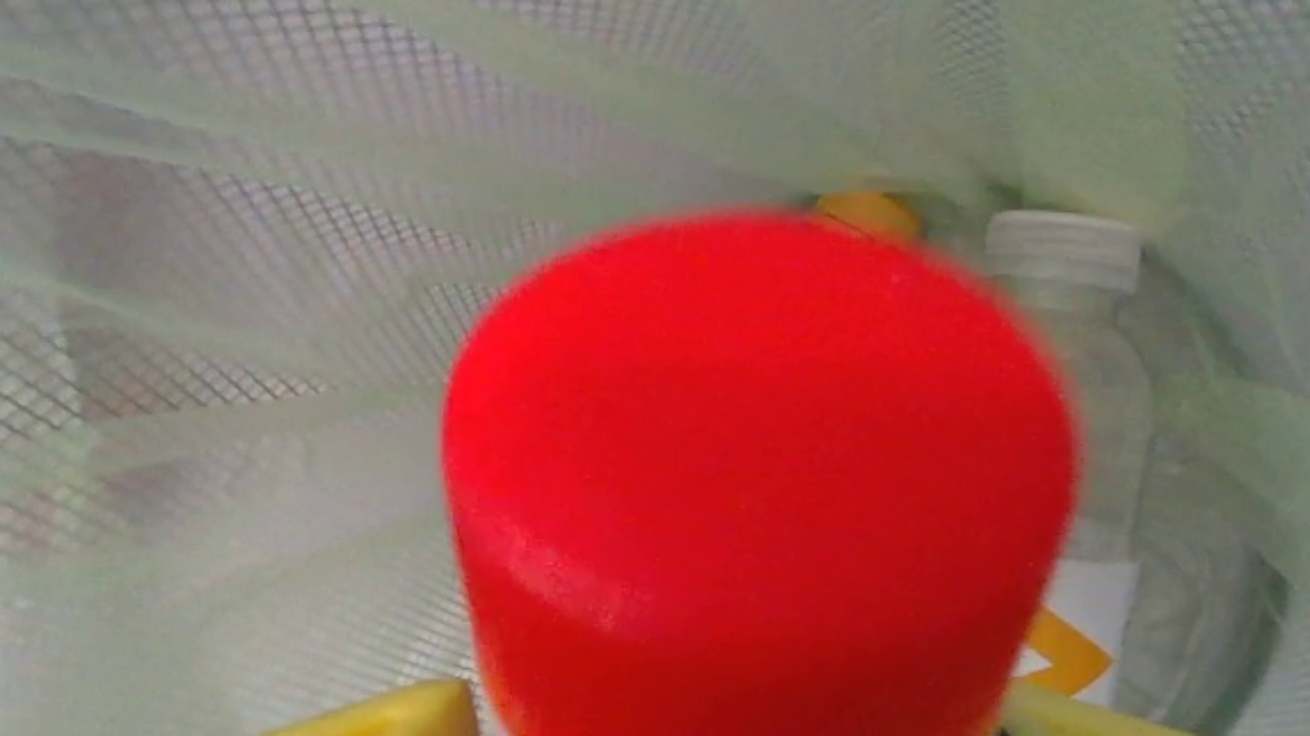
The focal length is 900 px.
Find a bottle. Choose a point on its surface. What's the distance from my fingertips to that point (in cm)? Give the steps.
Where the fingertips would meet: at (712, 726), depth ≈ 9.3 cm
Bottle: at (762, 508), depth ≈ 5.6 cm
Forward = object depth - fingertip depth = 5.6 - 9.3 = -3.7 cm
Right of the fingertips ≈ 0.2 cm
Down from the fingertips ≈ -2.8 cm
Distance = √(forward² + right² + down²) = √((-3.7)² + 0.2² + (-2.8)²) = 4.6 cm
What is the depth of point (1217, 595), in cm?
26.7
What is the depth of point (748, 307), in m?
0.064
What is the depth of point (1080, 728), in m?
0.077
